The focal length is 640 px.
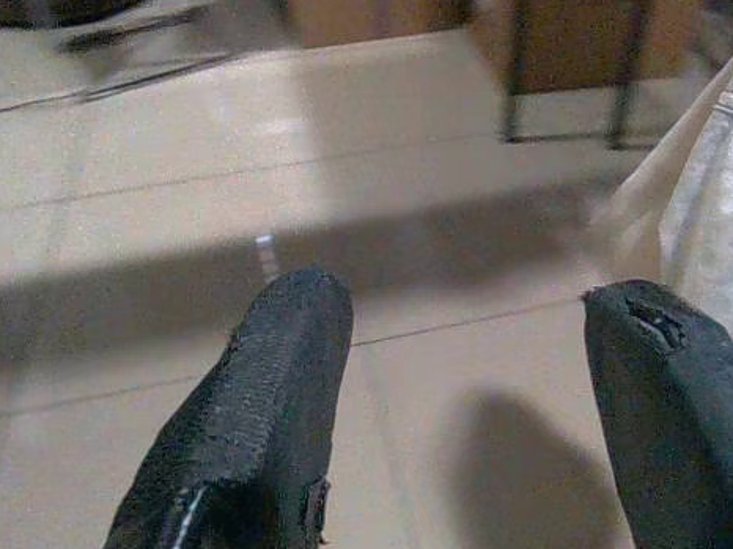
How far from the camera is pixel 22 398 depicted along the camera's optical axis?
3.401 feet

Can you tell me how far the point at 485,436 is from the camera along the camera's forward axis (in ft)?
2.986

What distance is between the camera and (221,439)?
2.40 inches

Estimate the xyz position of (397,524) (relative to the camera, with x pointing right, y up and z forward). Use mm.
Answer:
(42, -335, 847)

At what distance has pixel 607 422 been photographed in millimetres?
99

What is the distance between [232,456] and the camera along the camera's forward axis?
5.9 cm

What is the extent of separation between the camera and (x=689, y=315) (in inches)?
2.98

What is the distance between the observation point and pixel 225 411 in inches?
2.53

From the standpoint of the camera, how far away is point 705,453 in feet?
0.196

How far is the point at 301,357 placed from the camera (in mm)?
75
